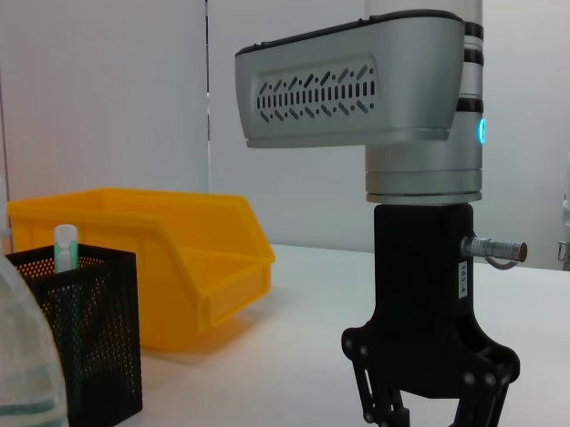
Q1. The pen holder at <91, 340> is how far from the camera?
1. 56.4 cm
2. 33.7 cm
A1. 2.

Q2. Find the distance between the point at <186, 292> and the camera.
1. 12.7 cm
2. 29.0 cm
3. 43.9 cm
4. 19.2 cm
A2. 3.

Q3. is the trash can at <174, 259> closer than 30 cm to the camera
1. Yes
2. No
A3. 2.

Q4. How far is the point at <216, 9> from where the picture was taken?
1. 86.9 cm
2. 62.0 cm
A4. 1.

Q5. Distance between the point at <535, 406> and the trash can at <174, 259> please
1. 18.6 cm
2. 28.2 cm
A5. 2.

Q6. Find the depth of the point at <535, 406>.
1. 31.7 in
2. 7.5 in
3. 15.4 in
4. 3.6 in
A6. 3.

